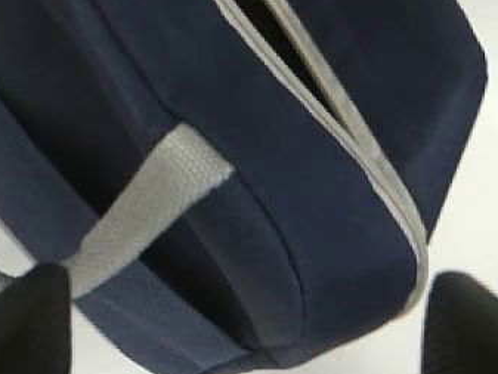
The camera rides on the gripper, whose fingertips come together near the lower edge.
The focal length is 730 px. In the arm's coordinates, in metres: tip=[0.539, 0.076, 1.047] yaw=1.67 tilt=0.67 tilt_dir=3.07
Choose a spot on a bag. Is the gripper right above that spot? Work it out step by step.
Bag: pixel (294, 142)
Going straight down, the gripper lands at: (173, 365)
Gap right in the picture ≈ 0.020 m
Gap up in the picture ≈ 0.058 m
Picture right, in the arm's axes = (cos(yaw), sin(yaw)) = (cos(1.67), sin(1.67)) = (-0.099, 0.995)
Picture up, in the arm's axes = (-sin(yaw), cos(yaw)) = (-0.995, -0.099)
Move = gap right * picture right + gap up * picture up = 0.020 * (-0.099, 0.995) + 0.058 * (-0.995, -0.099) = (-0.060, 0.014) m
Target = tip + move = (0.539, 0.076) + (-0.060, 0.014) = (0.479, 0.090) m
Length of the move = sqrt((-0.060)^2 + 0.014^2) = 0.062 m
Lined up (within 0.02 m)? 0.062 >= 0.02, so no
